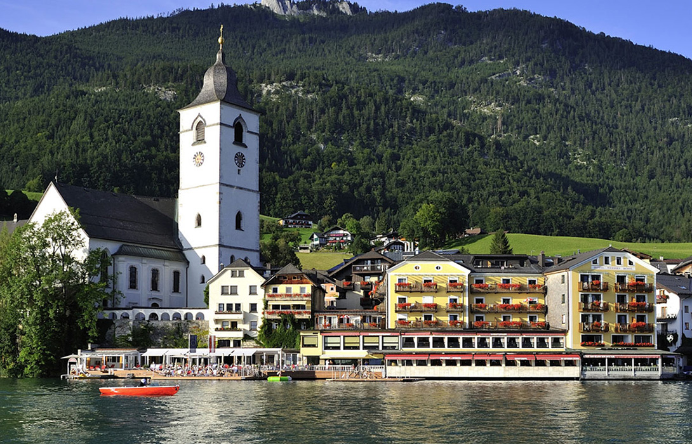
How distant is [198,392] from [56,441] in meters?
24.8

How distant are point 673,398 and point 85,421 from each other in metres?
39.0

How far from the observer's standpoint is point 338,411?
2265 inches

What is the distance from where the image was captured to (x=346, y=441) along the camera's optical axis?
153 ft

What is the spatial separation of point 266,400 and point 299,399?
2.27m

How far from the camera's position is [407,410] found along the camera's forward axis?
58.3 meters

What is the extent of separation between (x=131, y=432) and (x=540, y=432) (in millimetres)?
21130

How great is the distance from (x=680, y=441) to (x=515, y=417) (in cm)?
1045

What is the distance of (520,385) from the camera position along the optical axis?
78875mm

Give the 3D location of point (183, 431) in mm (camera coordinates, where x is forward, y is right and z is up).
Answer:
(50312, -8500, -10952)

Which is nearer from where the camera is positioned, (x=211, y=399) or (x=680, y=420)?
(x=680, y=420)

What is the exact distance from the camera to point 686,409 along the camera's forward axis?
59250 millimetres

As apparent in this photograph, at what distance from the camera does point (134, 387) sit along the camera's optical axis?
7231 cm

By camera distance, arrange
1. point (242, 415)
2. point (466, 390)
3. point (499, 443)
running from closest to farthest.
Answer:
point (499, 443), point (242, 415), point (466, 390)

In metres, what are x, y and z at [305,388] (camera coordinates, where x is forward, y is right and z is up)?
(74.81, -3.13, -12.93)

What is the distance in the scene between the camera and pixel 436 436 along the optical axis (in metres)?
48.0

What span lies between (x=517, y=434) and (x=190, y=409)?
2129 cm

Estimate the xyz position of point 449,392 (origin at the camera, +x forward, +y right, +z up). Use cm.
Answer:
(7094, 764, -1255)

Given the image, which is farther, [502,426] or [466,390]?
[466,390]

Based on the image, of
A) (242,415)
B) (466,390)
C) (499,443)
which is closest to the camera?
(499,443)

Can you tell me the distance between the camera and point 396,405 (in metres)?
61.2

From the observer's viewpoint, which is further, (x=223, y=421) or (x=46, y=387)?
(x=46, y=387)

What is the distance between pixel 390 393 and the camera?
230 feet
